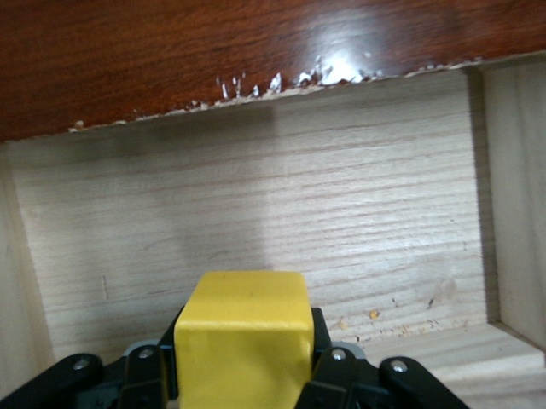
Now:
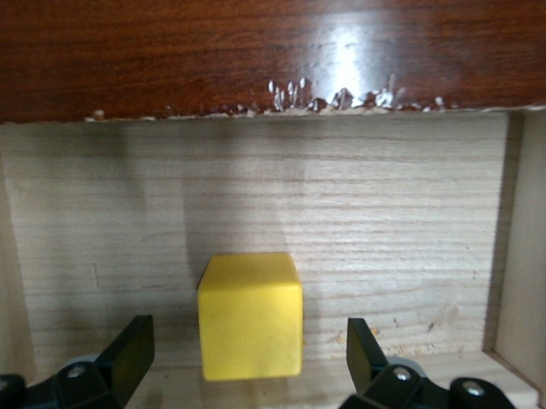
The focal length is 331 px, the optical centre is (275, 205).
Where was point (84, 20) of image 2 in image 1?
[61, 50]
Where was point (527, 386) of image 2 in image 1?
[533, 349]
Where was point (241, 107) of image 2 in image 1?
[195, 102]
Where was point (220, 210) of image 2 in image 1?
[211, 213]
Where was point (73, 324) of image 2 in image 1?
[90, 335]
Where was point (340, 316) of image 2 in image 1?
[339, 302]
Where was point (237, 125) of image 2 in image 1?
[216, 133]
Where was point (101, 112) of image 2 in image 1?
[81, 122]
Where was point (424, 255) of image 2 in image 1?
[411, 232]
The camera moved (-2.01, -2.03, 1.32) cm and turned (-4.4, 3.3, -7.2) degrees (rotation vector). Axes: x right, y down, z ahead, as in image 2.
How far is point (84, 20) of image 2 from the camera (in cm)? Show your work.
Same point in image 1: (61, 50)
Lens distortion: small
With the camera's turn undone = (61, 50) rotated by (4.4, -3.3, 7.2) degrees = (47, -19)
Parallax in y = -19 − 20 = -39 px
Pixels from centre = -19 − 205 = -224 px
Depth = (focal length × move down − pixels from centre × move ahead) / parallax = (331 × (-2.03) − (-224) × 1.32) / (-39) = (-671.93 − (-295.68)) / (-39) = -376.25 / (-39) = 9.6 cm
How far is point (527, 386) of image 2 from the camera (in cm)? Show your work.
Same point in image 1: (533, 349)
Lens distortion: small
With the camera's turn undone = (533, 349) rotated by (4.4, -3.3, 7.2) degrees = (479, 342)
Parallax in x = 479 − 527 = -48 px
Pixels from centre = 479 − 275 = 204 px
Depth = (focal length × move right − pixels from centre × move ahead) / parallax = (331 × (-2.01) − 204 × 1.32) / (-48) = (-665.31 − 269.28) / (-48) = -934.59 / (-48) = 19.5 cm
